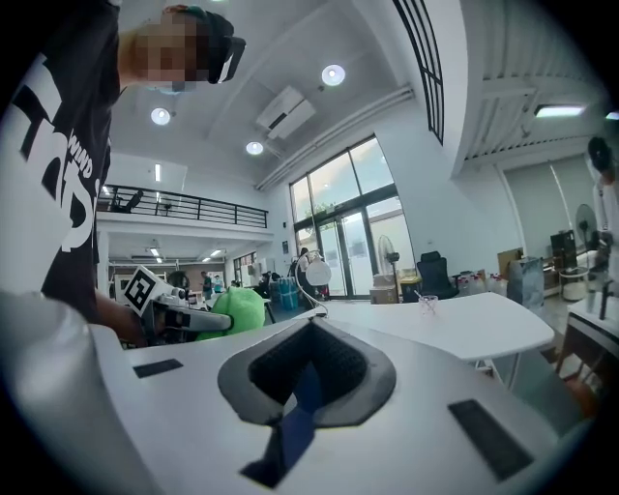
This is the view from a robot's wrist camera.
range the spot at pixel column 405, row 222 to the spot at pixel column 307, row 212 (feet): 10.0
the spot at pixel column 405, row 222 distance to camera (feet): 9.7
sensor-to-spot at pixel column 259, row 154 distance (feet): 16.2
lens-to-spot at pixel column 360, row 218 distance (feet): 12.1
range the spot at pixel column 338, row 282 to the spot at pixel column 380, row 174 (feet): 10.3
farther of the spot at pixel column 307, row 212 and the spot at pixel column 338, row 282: spot at pixel column 307, row 212
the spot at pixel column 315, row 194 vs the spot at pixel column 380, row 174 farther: spot at pixel column 315, row 194
